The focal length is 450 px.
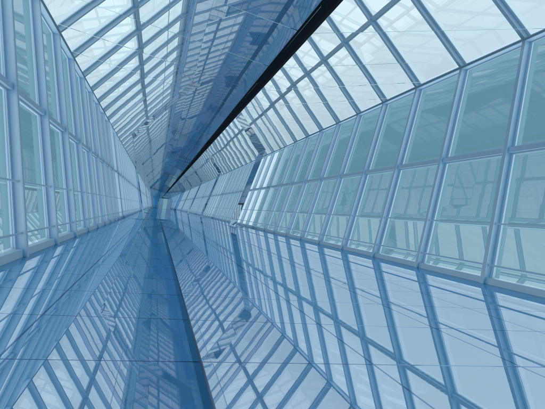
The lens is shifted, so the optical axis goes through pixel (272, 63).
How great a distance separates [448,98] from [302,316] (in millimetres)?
43657

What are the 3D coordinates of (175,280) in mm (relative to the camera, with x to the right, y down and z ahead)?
(-1072, 2406, 5001)

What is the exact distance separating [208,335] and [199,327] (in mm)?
204

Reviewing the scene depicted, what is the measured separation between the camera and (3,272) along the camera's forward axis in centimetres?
463

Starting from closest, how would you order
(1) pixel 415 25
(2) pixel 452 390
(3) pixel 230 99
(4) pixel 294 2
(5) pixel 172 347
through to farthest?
(2) pixel 452 390
(5) pixel 172 347
(4) pixel 294 2
(1) pixel 415 25
(3) pixel 230 99

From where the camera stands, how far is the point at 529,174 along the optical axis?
4397 cm

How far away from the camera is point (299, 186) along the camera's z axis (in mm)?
35142

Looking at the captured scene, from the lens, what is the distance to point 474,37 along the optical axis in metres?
8.37

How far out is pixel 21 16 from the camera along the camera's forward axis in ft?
98.0

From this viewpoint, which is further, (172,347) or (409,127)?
(409,127)

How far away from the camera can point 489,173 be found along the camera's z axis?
1660 inches

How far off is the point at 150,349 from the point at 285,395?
3.00 feet

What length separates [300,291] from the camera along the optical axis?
5.03m

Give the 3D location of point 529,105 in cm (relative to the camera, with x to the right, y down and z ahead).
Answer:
(2680, 434, 4693)

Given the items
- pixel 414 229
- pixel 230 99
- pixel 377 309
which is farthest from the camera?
pixel 414 229

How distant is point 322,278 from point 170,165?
3119cm

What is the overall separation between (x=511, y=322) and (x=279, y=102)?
866 cm

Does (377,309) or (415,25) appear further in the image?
(415,25)

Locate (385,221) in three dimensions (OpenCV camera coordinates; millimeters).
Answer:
(2842, 3963, 11323)

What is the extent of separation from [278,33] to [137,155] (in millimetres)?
30941

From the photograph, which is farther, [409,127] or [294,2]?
[409,127]

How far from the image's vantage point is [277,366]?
2460 mm

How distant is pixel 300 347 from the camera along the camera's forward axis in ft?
9.37
